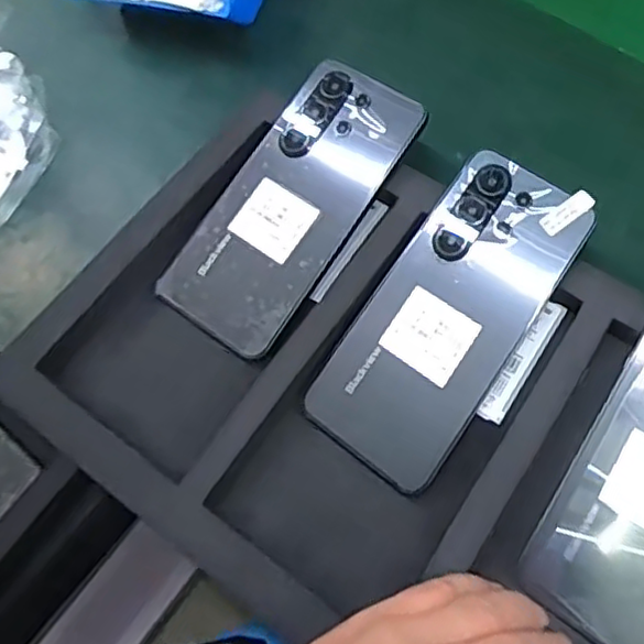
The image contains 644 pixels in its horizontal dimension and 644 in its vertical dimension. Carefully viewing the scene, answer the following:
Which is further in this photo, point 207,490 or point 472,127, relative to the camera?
point 472,127

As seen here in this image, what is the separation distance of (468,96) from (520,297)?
168 millimetres

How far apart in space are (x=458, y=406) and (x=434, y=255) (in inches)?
3.05

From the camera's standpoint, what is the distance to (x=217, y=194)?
407 millimetres

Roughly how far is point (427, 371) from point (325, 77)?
18.3 cm

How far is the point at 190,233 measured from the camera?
0.404 m

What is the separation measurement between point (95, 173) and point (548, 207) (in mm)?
292

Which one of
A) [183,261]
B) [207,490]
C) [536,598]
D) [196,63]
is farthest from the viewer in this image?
[196,63]

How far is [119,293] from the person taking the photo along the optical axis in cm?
40.2

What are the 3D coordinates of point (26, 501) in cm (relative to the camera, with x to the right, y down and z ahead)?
(-18.7, 11.0, 52.1)

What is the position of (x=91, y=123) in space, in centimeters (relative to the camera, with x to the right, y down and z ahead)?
(-15.3, -13.6, 48.0)

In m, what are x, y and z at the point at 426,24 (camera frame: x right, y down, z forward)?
(0.074, -0.214, 0.465)

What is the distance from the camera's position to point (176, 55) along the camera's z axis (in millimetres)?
491

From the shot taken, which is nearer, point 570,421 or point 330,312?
point 570,421

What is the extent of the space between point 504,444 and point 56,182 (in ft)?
1.077

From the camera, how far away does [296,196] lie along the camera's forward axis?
0.391 meters

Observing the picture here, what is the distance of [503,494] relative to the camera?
0.326 metres

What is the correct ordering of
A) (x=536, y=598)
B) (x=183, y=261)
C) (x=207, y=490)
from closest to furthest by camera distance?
(x=536, y=598) → (x=207, y=490) → (x=183, y=261)

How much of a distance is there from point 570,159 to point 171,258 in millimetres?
248

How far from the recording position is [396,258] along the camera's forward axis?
0.368 meters

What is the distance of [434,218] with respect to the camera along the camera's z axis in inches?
14.34

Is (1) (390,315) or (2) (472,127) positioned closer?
(1) (390,315)

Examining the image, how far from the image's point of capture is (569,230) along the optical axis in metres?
0.341
